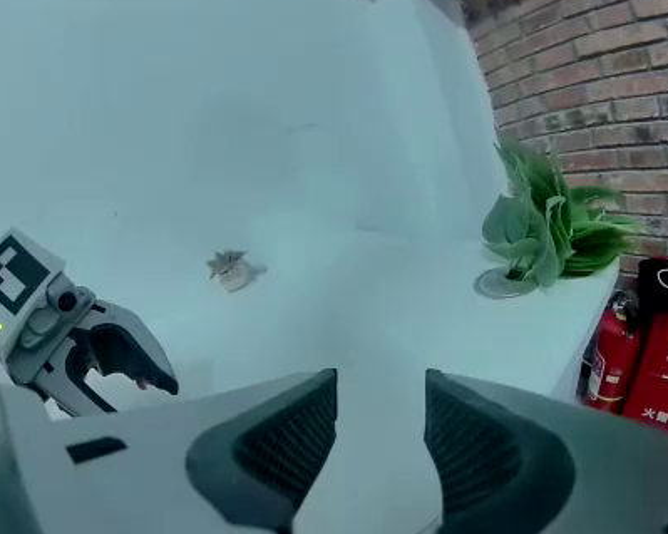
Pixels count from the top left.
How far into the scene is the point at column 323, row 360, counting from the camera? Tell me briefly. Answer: Depth: 8.9 inches.
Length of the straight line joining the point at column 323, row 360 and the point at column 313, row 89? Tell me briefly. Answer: Best guess: 26.3 inches.
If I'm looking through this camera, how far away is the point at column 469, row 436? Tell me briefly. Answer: Looks like 2.7 inches.
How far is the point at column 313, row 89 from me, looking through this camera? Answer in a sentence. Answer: Its depth is about 23.4 inches.
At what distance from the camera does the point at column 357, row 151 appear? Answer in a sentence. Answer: I'd estimate 26.2 inches.
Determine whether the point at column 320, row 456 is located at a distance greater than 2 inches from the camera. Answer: yes
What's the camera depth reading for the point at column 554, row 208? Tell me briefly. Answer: About 5.5 inches from the camera.
